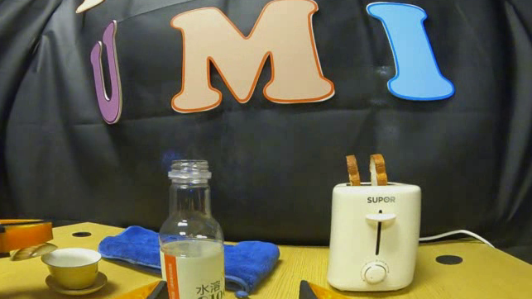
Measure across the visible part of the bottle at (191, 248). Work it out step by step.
Actual size ≈ 6.2 cm
Endpoints: (159, 250), (223, 247)
Size in the image = √((223 − 159)² + (250 − 247)²) = 64 px
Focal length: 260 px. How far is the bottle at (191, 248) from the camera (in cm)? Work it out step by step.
Depth = focal length × actual size / size in the image = 260 × 6.2 / 64 = 25.2 cm
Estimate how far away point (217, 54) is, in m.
0.579
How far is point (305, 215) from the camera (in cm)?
58.4
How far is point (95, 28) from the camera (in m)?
0.698
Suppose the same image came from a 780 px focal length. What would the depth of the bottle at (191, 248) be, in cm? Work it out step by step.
Depth = focal length × actual size / size in the image = 780 × 6.2 / 64 = 75.6 cm
